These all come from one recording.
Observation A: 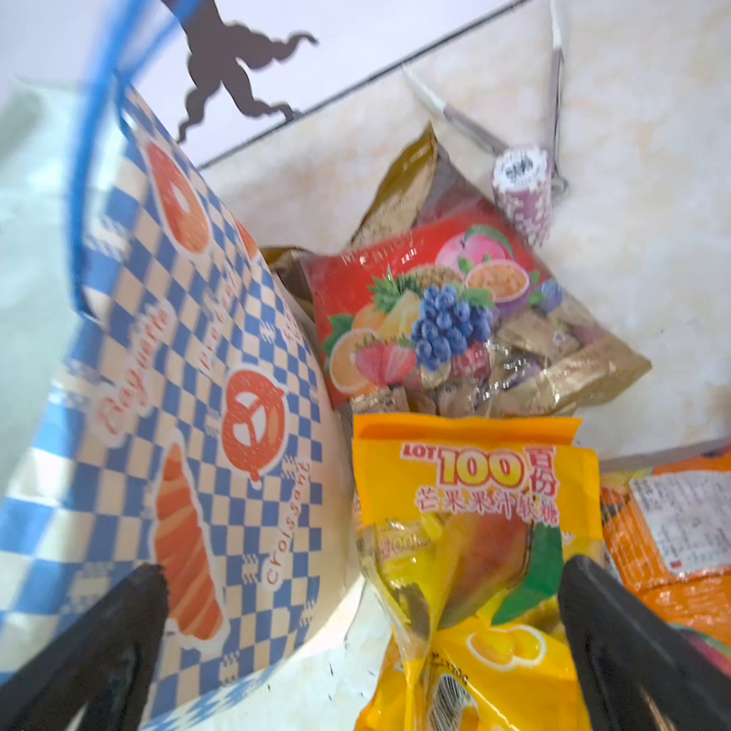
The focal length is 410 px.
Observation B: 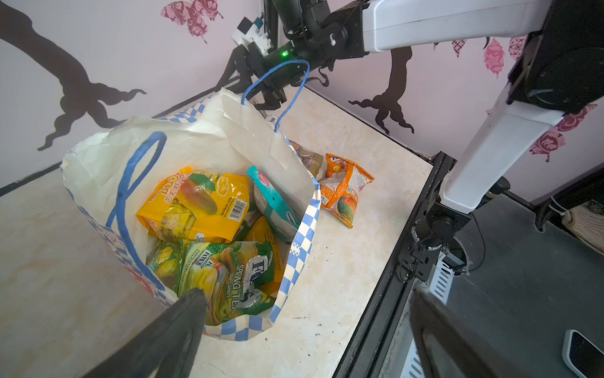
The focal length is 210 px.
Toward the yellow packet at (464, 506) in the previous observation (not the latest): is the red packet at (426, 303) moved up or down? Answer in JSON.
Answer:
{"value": "down"}
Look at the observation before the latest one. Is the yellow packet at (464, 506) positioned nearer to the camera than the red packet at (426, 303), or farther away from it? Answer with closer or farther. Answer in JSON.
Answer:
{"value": "closer"}
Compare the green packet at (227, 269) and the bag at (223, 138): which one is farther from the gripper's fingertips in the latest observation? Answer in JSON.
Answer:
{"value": "bag"}
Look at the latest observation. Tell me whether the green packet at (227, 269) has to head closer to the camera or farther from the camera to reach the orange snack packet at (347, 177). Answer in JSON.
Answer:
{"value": "farther"}
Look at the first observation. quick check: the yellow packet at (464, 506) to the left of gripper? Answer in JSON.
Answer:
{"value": false}
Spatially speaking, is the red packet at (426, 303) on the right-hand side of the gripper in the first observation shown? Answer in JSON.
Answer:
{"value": true}
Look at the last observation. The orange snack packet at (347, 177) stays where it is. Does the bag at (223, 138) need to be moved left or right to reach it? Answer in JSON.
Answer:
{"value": "right"}
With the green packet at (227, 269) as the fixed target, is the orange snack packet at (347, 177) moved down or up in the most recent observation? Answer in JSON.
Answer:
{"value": "down"}
